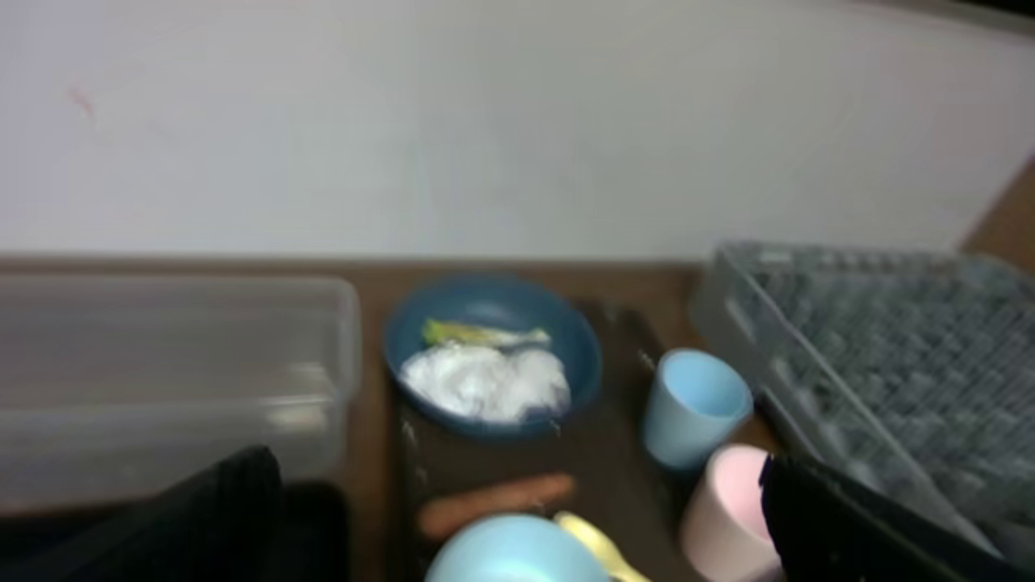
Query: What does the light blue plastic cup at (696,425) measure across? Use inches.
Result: Probably around 4.0 inches.
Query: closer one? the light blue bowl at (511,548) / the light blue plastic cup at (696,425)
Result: the light blue bowl
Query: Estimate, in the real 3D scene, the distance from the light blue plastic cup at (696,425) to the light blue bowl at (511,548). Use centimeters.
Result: roughly 17.8 centimeters
